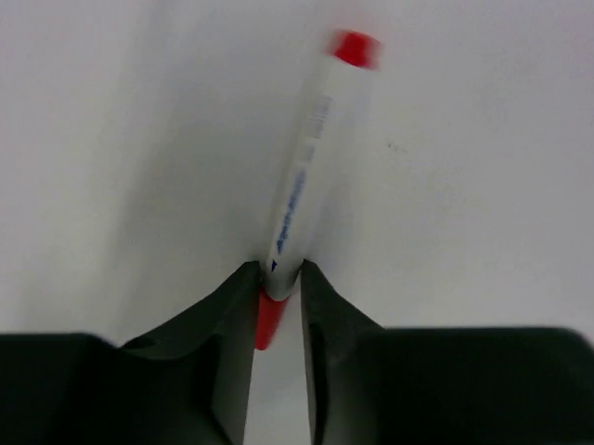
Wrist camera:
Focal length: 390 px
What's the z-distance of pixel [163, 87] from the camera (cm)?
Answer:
11.1
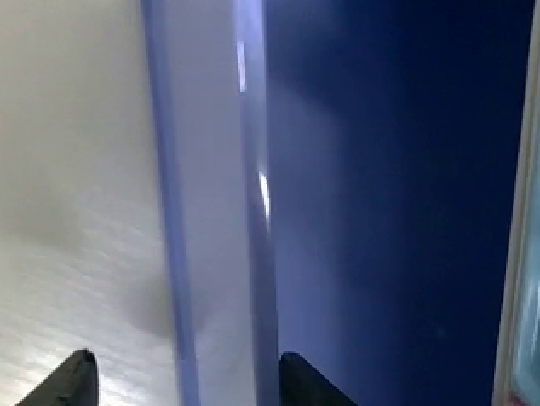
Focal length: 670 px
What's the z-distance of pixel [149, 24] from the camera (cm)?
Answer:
15.9
